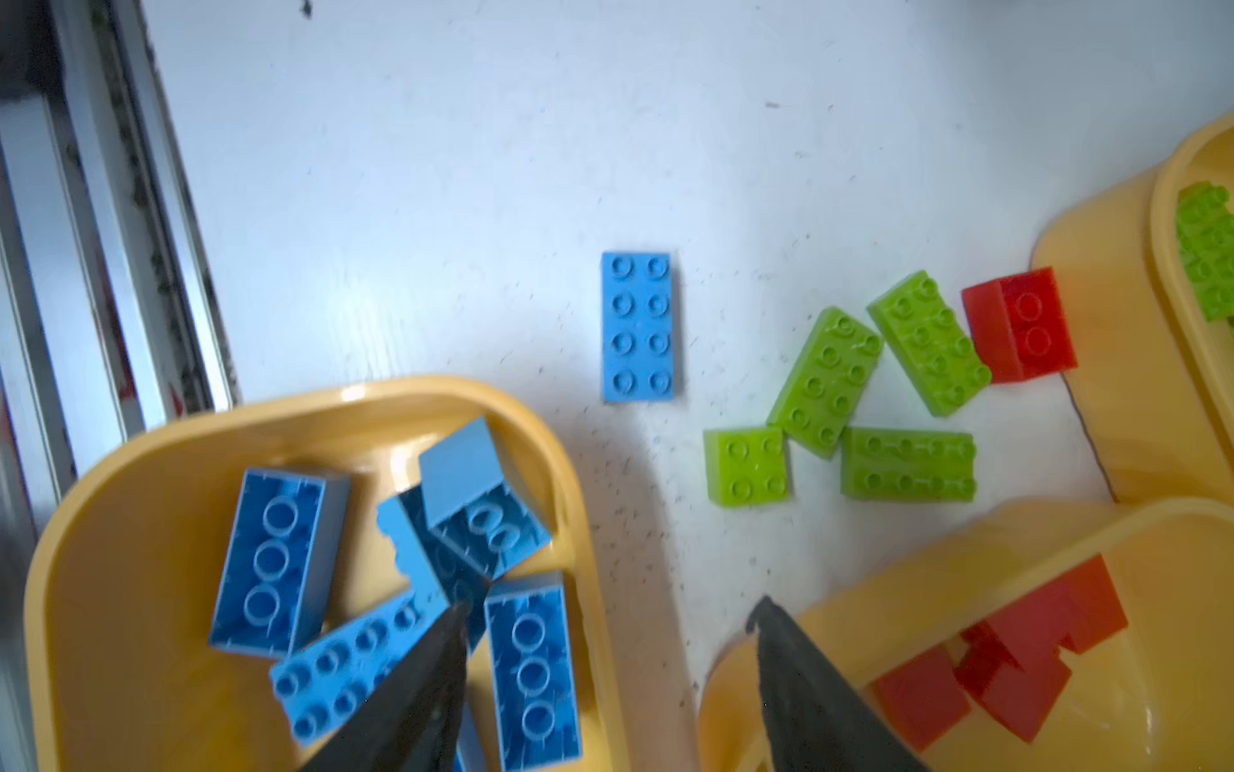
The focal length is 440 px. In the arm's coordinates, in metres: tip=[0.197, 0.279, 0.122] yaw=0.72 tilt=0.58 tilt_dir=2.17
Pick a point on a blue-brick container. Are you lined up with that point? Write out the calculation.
Blue-brick container: pixel (133, 455)
Where the gripper would land: (600, 562)
Error right in the picture: about -0.141 m
Error up in the picture: about 0.033 m
Picture right, in the arm's axes = (cos(yaw), sin(yaw)) = (cos(0.72), sin(0.72)) = (0.752, 0.659)
Picture up, in the arm's axes = (-sin(yaw), cos(yaw)) = (-0.659, 0.752)
Move = error right * picture right + error up * picture up = -0.141 * (0.752, 0.659) + 0.033 * (-0.659, 0.752) = (-0.128, -0.068) m
Goal = tip + move = (0.197, 0.279) + (-0.128, -0.068) = (0.069, 0.211) m
Length of the move = sqrt((-0.128)^2 + (-0.068)^2) = 0.145 m
Lined up (within 0.02 m)? 0.145 >= 0.02, so no
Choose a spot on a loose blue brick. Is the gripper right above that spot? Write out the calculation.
Loose blue brick: pixel (637, 326)
Where the gripper would land: (600, 562)
Error right in the picture: about 0.019 m
Error up in the picture: about 0.082 m
Picture right, in the arm's axes = (cos(yaw), sin(yaw)) = (cos(0.72), sin(0.72)) = (0.752, 0.659)
Picture up, in the arm's axes = (-sin(yaw), cos(yaw)) = (-0.659, 0.752)
Move = error right * picture right + error up * picture up = 0.019 * (0.752, 0.659) + 0.082 * (-0.659, 0.752) = (-0.040, 0.074) m
Goal = tip + move = (0.197, 0.279) + (-0.040, 0.074) = (0.157, 0.353) m
Length of the move = sqrt((-0.040)^2 + 0.074^2) = 0.084 m
Lined up (within 0.02 m)? 0.084 >= 0.02, so no
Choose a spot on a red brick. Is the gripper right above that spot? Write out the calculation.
Red brick: pixel (1020, 323)
Where the gripper would land: (600, 562)
Error right in the picture: about 0.208 m
Error up in the picture: about 0.086 m
Picture right, in the arm's axes = (cos(yaw), sin(yaw)) = (cos(0.72), sin(0.72)) = (0.752, 0.659)
Picture up, in the arm's axes = (-sin(yaw), cos(yaw)) = (-0.659, 0.752)
Move = error right * picture right + error up * picture up = 0.208 * (0.752, 0.659) + 0.086 * (-0.659, 0.752) = (0.100, 0.202) m
Goal = tip + move = (0.197, 0.279) + (0.100, 0.202) = (0.297, 0.481) m
Length of the move = sqrt(0.100^2 + 0.202^2) = 0.225 m
Lined up (within 0.02 m)? 0.225 >= 0.02, so no
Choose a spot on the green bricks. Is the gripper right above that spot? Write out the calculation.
Green bricks: pixel (827, 381)
Where the gripper would land: (600, 562)
Error right in the picture: about 0.112 m
Error up in the picture: about 0.060 m
Picture right, in the arm's axes = (cos(yaw), sin(yaw)) = (cos(0.72), sin(0.72)) = (0.752, 0.659)
Picture up, in the arm's axes = (-sin(yaw), cos(yaw)) = (-0.659, 0.752)
Move = error right * picture right + error up * picture up = 0.112 * (0.752, 0.659) + 0.060 * (-0.659, 0.752) = (0.045, 0.119) m
Goal = tip + move = (0.197, 0.279) + (0.045, 0.119) = (0.242, 0.398) m
Length of the move = sqrt(0.045^2 + 0.119^2) = 0.127 m
Lined up (within 0.02 m)? 0.127 >= 0.02, so no
